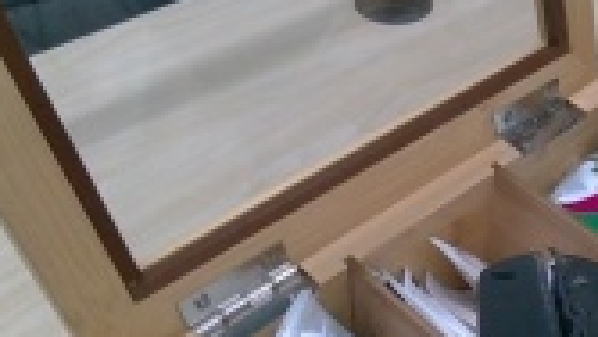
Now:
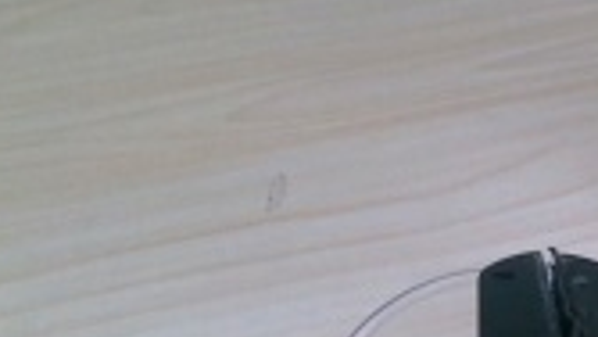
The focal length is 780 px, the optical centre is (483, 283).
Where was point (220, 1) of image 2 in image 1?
out of view
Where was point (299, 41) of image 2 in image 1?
out of view
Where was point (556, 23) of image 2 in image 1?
out of view
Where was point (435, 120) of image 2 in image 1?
out of view
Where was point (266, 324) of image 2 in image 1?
out of view
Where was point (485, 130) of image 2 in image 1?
out of view
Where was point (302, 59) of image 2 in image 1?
out of view
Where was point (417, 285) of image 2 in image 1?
out of view
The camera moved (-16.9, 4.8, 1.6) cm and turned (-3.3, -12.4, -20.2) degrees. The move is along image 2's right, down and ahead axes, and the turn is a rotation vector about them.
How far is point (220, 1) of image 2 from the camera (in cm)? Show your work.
Same point in image 1: out of view, so can't triangulate
Estimated depth ≈ 32.0 cm
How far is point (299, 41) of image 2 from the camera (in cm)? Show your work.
Same point in image 1: out of view, so can't triangulate
Estimated depth ≈ 31.2 cm
